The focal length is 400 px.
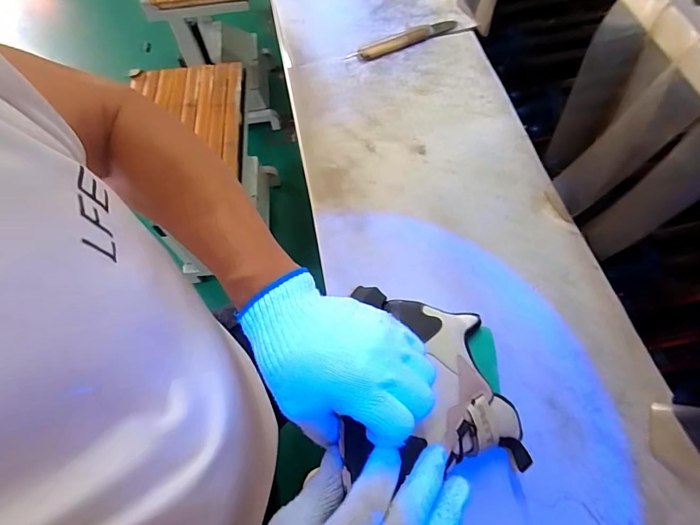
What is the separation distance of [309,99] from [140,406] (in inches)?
19.33

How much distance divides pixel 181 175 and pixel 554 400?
15.46 inches

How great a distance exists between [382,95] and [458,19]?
0.200 m

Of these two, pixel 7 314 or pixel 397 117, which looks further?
pixel 397 117

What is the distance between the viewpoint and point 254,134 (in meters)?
1.493

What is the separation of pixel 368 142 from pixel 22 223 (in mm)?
426

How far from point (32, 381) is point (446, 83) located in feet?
1.911

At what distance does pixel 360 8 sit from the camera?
0.682 meters

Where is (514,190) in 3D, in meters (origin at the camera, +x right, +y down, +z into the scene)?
(0.203, -0.089, 0.497)

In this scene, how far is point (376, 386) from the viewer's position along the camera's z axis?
0.877 feet

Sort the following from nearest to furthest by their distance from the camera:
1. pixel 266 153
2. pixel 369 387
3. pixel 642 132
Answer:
pixel 369 387
pixel 642 132
pixel 266 153

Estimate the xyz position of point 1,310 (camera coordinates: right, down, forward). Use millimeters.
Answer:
(-140, 19, 163)

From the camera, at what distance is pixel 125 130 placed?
1.028ft

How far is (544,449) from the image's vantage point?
37.2 cm

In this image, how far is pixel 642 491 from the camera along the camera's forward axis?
351mm

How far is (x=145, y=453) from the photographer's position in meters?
0.214

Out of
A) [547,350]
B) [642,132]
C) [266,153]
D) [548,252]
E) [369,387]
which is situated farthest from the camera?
[266,153]

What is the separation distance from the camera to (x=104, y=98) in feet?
1.017

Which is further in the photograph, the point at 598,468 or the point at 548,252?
the point at 548,252

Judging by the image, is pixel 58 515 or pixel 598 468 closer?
pixel 58 515

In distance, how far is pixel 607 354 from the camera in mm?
398

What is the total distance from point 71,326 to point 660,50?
45.1 centimetres

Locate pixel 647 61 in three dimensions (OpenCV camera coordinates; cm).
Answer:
(25.0, -16.9, 34.0)
